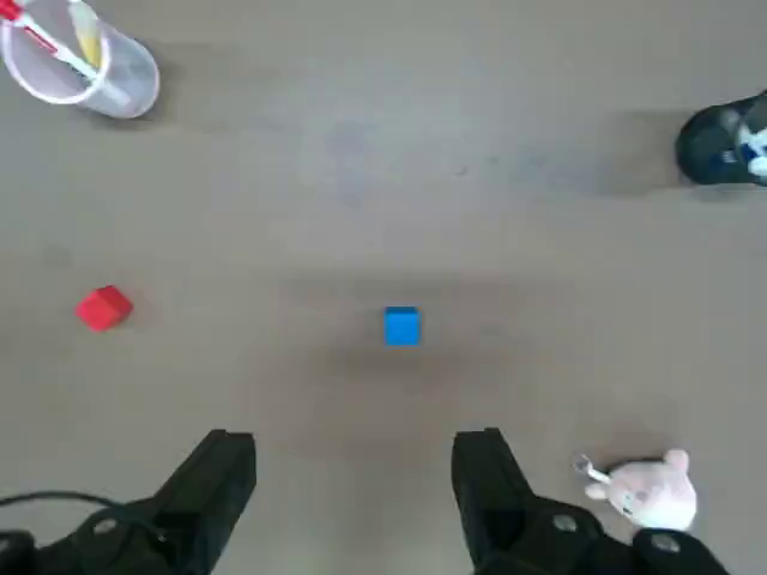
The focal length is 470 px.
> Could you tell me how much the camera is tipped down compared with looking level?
79 degrees.
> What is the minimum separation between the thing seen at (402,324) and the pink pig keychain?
24.8 cm.
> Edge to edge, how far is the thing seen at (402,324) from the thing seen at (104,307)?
28.6 cm.
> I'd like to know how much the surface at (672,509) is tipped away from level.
8 degrees.
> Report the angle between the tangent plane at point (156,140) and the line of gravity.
90 degrees.
